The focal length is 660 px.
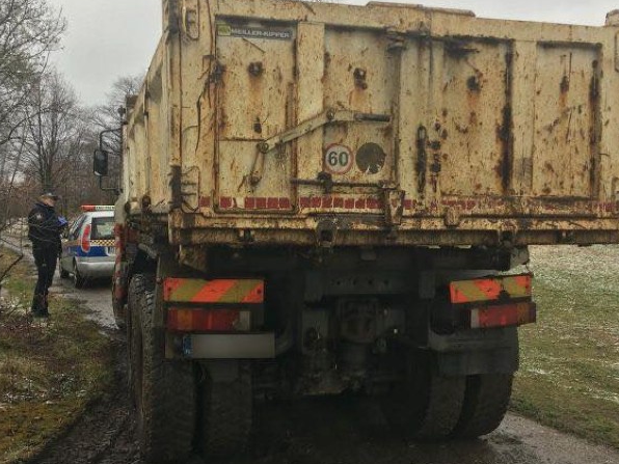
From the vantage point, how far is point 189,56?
3.59 meters

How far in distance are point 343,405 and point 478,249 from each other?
206 cm

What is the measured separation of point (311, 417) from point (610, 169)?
2.92 meters

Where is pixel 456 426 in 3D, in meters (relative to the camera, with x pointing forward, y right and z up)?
(4.89, 1.10, -1.45)

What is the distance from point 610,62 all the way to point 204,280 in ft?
9.48

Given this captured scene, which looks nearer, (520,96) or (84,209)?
(520,96)

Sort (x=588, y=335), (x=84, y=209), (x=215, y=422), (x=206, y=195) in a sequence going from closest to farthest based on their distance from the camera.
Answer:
1. (x=206, y=195)
2. (x=215, y=422)
3. (x=588, y=335)
4. (x=84, y=209)

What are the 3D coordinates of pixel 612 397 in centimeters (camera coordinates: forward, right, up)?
(626, 288, -157)

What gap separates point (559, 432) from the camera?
5.15 metres

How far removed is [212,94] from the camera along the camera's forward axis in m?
3.63

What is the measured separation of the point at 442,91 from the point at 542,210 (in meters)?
0.96

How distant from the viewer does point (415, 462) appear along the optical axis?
175 inches

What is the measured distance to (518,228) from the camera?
159 inches

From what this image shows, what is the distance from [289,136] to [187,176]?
61cm

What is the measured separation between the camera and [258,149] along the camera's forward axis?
3.70m

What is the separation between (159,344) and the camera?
4.22m

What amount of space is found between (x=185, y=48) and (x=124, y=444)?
2847 millimetres

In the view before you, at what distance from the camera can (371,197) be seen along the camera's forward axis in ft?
12.6

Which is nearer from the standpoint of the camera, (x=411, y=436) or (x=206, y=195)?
(x=206, y=195)

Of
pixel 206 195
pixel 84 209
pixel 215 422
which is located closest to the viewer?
pixel 206 195

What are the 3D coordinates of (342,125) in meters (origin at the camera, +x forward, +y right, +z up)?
(3.83, 0.19, 0.62)

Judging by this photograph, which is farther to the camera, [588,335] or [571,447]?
[588,335]

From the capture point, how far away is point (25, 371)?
6.24 m
